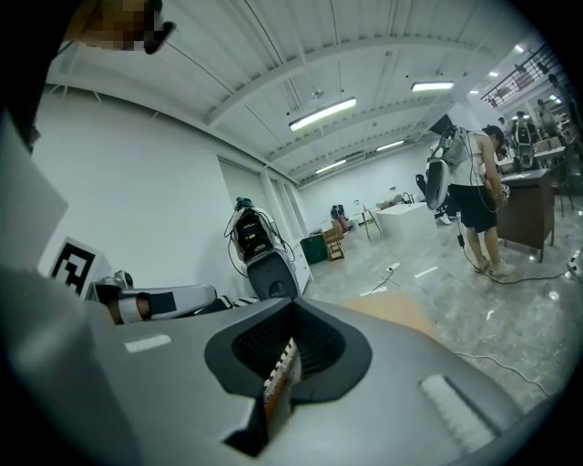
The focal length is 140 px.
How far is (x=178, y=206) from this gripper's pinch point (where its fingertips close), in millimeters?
1386

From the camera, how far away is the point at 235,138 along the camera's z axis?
1993mm

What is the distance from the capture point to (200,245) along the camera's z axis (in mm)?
1117

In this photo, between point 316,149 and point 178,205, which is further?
point 316,149

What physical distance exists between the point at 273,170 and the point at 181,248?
331.7 cm

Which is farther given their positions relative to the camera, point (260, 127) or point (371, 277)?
point (260, 127)

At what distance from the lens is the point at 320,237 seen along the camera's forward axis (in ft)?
9.569

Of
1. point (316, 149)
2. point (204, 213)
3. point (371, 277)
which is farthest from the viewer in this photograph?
point (316, 149)

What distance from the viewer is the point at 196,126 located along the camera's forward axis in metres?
1.297

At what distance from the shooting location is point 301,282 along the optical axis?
1786mm

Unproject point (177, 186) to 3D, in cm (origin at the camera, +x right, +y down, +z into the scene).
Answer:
(-109.6, -42.5, 103.8)

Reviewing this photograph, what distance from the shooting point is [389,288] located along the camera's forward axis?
123.1cm

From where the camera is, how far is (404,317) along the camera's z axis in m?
0.457

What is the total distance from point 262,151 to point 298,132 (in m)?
0.881

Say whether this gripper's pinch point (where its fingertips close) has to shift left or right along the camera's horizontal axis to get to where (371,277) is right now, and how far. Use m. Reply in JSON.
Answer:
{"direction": "right", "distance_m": 1.029}

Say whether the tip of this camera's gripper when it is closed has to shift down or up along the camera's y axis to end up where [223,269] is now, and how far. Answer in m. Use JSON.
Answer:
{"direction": "down", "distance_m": 0.333}

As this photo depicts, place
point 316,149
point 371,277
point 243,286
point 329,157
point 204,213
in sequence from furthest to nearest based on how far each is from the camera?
point 329,157 → point 316,149 → point 371,277 → point 243,286 → point 204,213

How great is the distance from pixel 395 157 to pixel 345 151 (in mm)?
1983

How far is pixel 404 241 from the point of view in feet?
6.639

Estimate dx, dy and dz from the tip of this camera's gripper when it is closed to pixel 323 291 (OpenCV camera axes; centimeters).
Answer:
(42.7, 77.9, 165.9)

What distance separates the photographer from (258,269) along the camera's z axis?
957 millimetres

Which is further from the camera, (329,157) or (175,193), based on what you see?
(329,157)

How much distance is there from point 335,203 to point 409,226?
9.440ft

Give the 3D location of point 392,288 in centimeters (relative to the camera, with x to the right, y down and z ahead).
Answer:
(105.8, 61.2, 122.1)

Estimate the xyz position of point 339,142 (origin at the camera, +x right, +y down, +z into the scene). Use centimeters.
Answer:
(129.1, -248.0, 334.9)

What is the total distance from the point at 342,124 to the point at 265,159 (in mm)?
1878

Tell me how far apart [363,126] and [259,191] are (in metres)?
3.069
